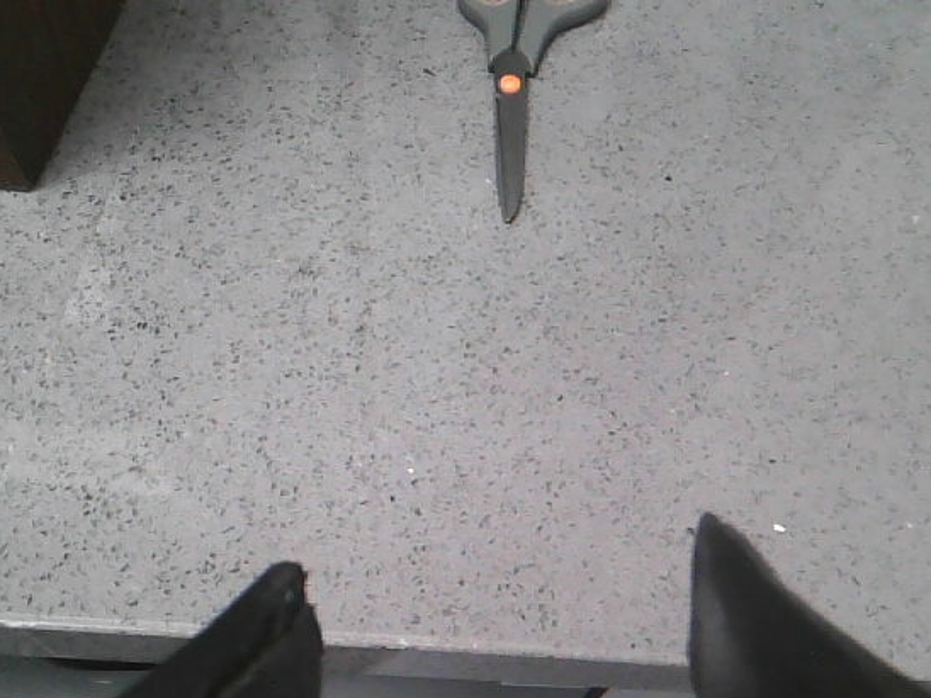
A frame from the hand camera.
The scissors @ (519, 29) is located 14.4 inches from the end effector's fingertips.
